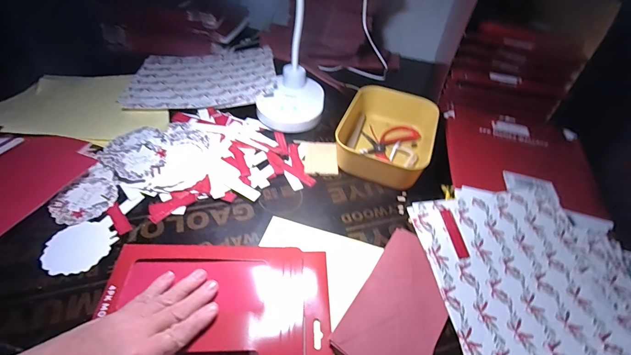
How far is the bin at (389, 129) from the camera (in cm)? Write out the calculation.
Edges: (338, 124), (432, 153)
Physical size ≈ 16.3 cm
Size in the image = √((432 − 338)² + (153 − 124)²) = 98 px
Focal length ≈ 330 px
Distance from the camera = focal length × physical size / size in the image = 330 × 16.3 / 98 = 54.9 cm
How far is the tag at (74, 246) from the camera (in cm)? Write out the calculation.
Edges: (40, 260), (118, 237)
Physical size ≈ 9.6 cm
Size in the image = √((118 − 40)² + (260 − 237)²) = 81 px
Distance from the camera = focal length × physical size / size in the image = 330 × 9.6 / 81 = 39.1 cm
